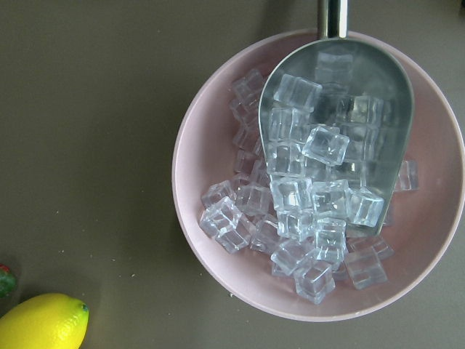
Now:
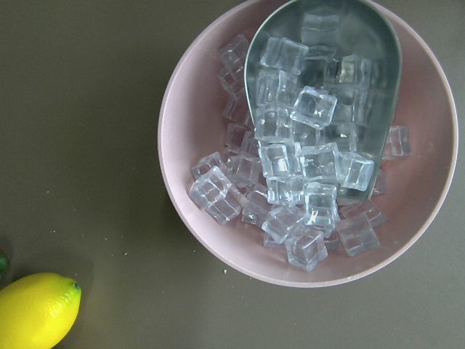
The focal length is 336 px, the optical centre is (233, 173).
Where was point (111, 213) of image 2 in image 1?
[120, 234]
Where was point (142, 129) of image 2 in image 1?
[152, 153]
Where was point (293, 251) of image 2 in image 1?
[301, 282]
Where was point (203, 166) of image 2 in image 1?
[214, 195]
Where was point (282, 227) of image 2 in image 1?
[290, 259]
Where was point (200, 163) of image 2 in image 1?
[211, 191]
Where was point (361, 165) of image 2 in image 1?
[371, 202]
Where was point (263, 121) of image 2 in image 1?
[275, 155]
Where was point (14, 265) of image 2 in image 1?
[22, 284]
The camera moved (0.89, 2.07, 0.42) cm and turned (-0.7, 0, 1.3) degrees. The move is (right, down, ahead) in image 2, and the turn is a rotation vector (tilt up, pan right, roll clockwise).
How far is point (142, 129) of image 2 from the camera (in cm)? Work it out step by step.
Same point in image 1: (152, 153)
Lens distortion: small
Without the rotation = (152, 153) rotated by (0.7, 0, -1.3) degrees = (151, 151)
Shift in y = 151 - 129 = 22 px
Pixels from centre = 151 - 173 = -22 px
Depth = (focal length × move down - pixels from centre × move ahead) / shift = (336 × 2.07 - (-22) × 0.42) / 22 = (695.52 - (-9.24)) / 22 = 704.76 / 22 = 32.0 cm
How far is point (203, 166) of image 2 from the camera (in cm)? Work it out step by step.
Same point in image 1: (214, 195)
Lens distortion: small
Without the rotation = (214, 195) rotated by (0.7, 0, -1.3) degrees = (214, 191)
Shift in y = 191 - 166 = 25 px
Pixels from centre = 191 - 173 = 18 px
Depth = (focal length × move down - pixels from centre × move ahead) / shift = (336 × 2.07 - 18 × 0.42) / 25 = (695.52 - 7.56) / 25 = 687.96 / 25 = 27.5 cm
